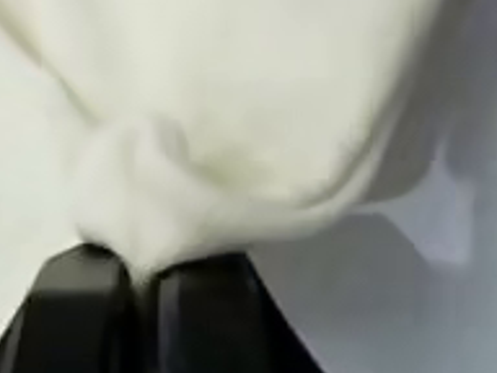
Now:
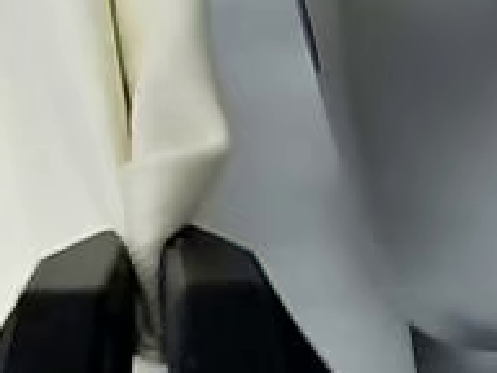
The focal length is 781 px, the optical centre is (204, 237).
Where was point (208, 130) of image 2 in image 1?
moved
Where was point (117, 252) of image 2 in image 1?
on the gripper
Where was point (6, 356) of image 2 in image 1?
on the gripper
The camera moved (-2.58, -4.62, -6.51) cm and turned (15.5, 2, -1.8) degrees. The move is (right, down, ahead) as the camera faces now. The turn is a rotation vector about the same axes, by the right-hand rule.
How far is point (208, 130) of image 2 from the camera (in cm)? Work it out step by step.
In image 1: it moved, so can't triangulate
Depth by eye ≈ 9.2 cm
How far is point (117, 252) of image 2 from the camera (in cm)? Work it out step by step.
In image 1: it moves with the camera, so can't triangulate
Depth by eye ≈ 8.3 cm
